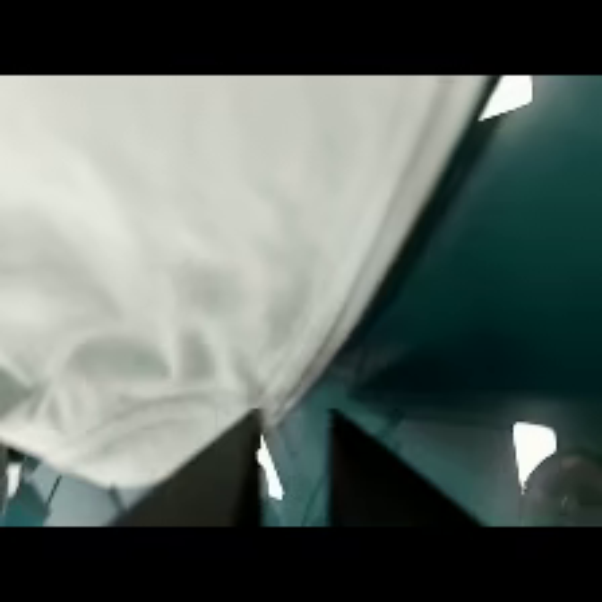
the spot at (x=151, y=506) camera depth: 4.4 inches
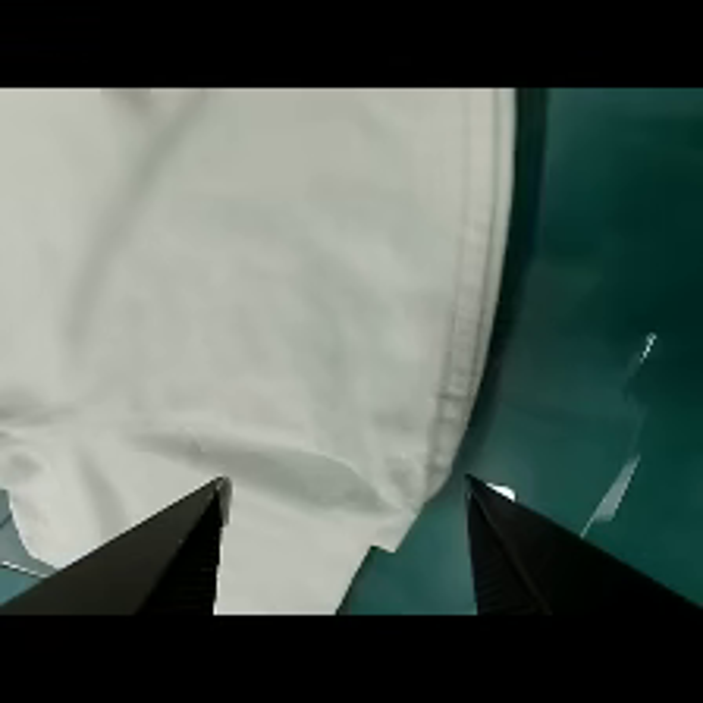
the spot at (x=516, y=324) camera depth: 8.1 inches
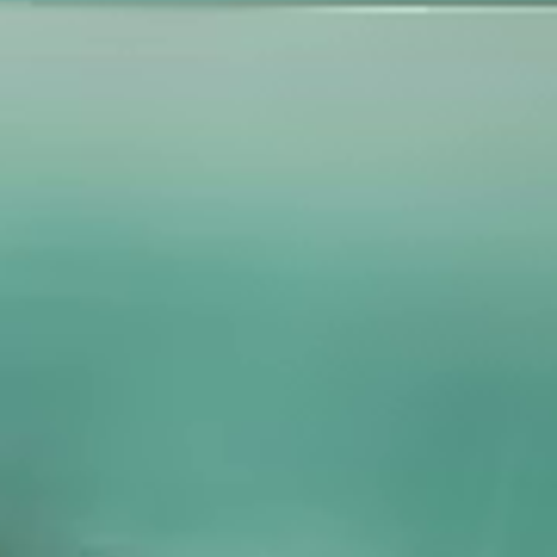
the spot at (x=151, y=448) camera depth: 22.7 inches
